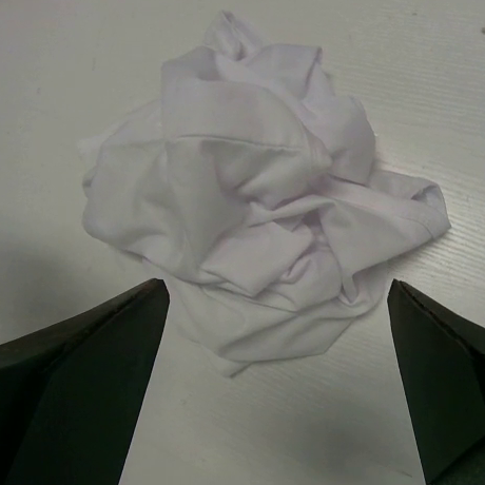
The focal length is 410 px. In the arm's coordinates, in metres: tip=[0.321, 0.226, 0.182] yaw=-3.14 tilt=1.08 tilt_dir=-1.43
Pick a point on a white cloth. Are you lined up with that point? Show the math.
White cloth: at (241, 183)
Going straight down, the gripper lands at: (337, 305)
Error right in the picture ≈ -0.048 m
Error up in the picture ≈ 0.071 m
Picture right, in the arm's axes = (cos(yaw), sin(yaw)) = (cos(-3.14), sin(-3.14)) = (-1.000, -0.002)
Picture up, in the arm's axes = (-sin(yaw), cos(yaw)) = (0.002, -1.000)
Move = error right · picture right + error up · picture up = -0.048 · (-1.000, -0.002) + 0.071 · (0.002, -1.000) = (0.048, -0.071) m
Goal = tip + move = (0.321, 0.226) + (0.048, -0.071) = (0.369, 0.155) m
Distance to move = √(0.048² + (-0.071)²) = 0.086 m
Lined up (within 0.02 m)? 0.086 ≥ 0.02, so no
